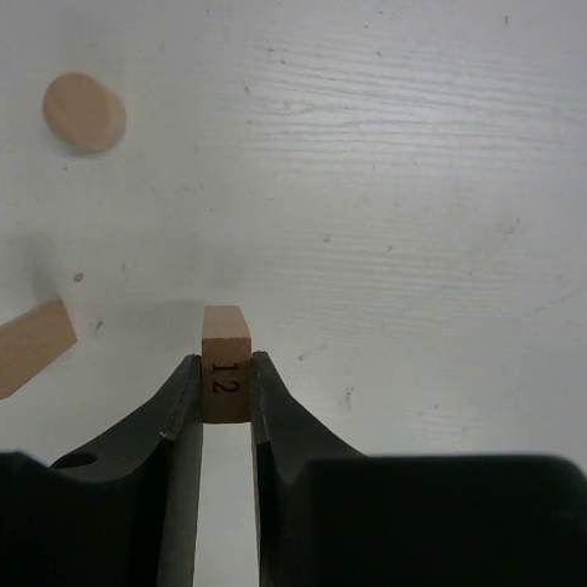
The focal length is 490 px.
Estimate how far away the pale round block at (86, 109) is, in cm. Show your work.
True size ≈ 3.0 cm
Edge pixels: (63, 141), (104, 85)
Apparent size = √((104 - 63)² + (141 - 85)²) = 69 px
Distance from the camera = focal length · true size / apparent size = 490 · 3.0 / 69 = 21.3 cm
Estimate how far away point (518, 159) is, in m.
0.238
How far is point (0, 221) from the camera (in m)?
0.248
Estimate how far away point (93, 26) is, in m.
0.228
